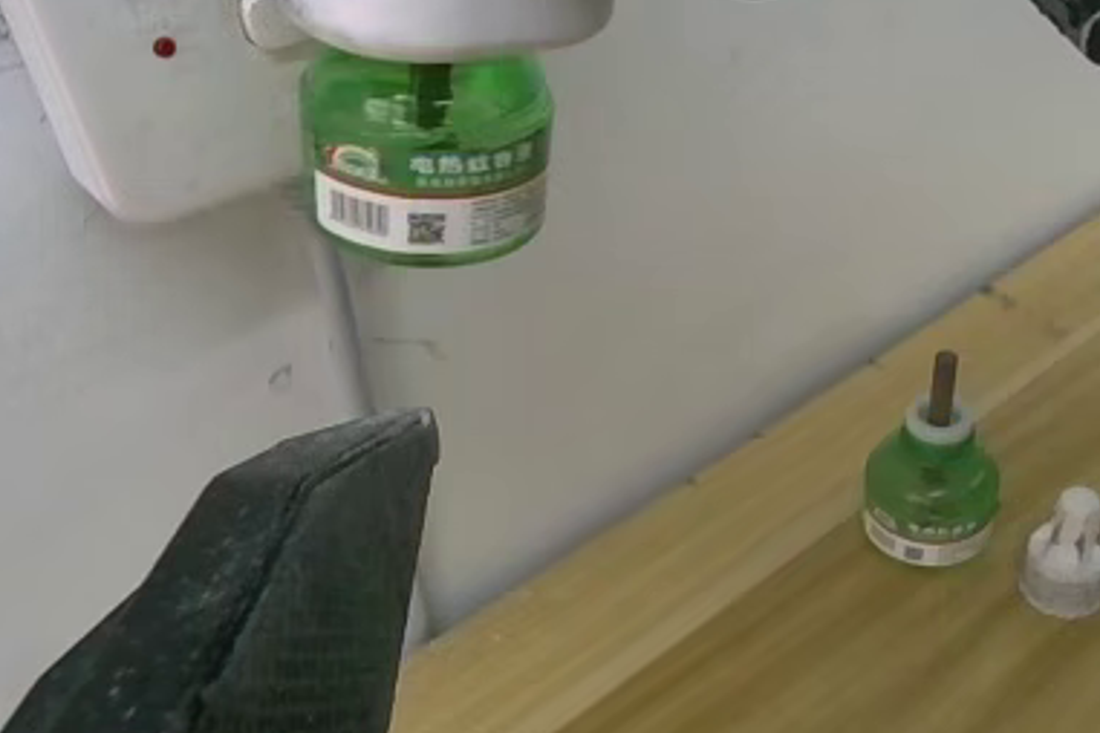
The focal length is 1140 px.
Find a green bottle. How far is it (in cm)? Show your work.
Location: (425, 151)
Endpoints: (307, 155), (547, 162)
Apparent size = sqrt((547 - 307)^2 + (162 - 155)^2) = 240 px
Physical size ≈ 4.0 cm
Depth = focal length * physical size / apparent size = 1140 * 4.0 / 240 = 19.0 cm
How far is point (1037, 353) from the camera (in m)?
0.466
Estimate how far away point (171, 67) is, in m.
0.207
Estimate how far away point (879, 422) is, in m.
0.440
